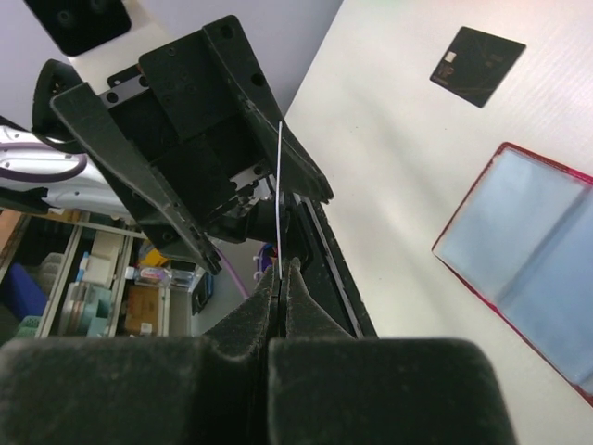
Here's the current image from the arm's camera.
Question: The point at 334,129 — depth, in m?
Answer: Looks like 0.514m.

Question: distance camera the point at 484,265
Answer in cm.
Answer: Maybe 26.1cm.

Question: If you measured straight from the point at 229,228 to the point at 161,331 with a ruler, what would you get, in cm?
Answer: roughly 209.6cm

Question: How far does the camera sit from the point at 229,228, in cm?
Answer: About 49.3cm.

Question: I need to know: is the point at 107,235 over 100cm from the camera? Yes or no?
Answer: yes

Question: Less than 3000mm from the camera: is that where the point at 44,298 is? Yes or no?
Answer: yes

